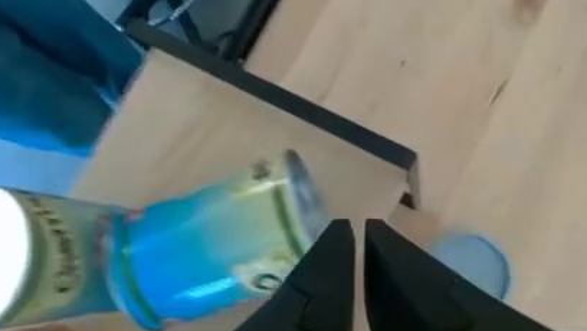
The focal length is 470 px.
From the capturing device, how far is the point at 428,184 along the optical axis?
400 millimetres

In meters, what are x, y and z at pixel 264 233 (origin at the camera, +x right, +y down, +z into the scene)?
(-0.013, 0.030, 0.208)

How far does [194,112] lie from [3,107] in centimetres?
61.4

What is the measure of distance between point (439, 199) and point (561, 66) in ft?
0.508

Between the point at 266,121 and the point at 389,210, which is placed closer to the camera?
the point at 389,210

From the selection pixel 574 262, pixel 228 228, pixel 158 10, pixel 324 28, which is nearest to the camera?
pixel 228 228

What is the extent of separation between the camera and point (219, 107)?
29.9 centimetres

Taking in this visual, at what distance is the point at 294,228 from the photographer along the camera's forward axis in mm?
206

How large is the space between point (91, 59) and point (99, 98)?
0.089 meters

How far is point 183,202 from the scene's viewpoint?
0.761 feet

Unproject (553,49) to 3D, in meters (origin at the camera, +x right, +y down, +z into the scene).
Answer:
(0.226, -0.101, 0.393)

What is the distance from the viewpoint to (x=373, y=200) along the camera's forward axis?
0.859ft

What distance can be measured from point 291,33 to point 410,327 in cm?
42.6

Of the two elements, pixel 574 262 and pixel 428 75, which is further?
pixel 428 75

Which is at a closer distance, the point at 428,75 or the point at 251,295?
the point at 251,295

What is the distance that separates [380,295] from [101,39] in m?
0.962

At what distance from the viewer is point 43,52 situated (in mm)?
853

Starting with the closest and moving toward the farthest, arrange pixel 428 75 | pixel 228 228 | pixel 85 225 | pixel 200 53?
pixel 228 228
pixel 85 225
pixel 200 53
pixel 428 75

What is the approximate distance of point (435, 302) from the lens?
0.066 meters

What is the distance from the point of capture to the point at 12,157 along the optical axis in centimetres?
149.1

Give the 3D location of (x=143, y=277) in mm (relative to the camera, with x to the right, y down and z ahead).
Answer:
(-70, 52, 219)

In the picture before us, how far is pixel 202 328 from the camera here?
27.5cm

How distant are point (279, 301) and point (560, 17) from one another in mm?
431
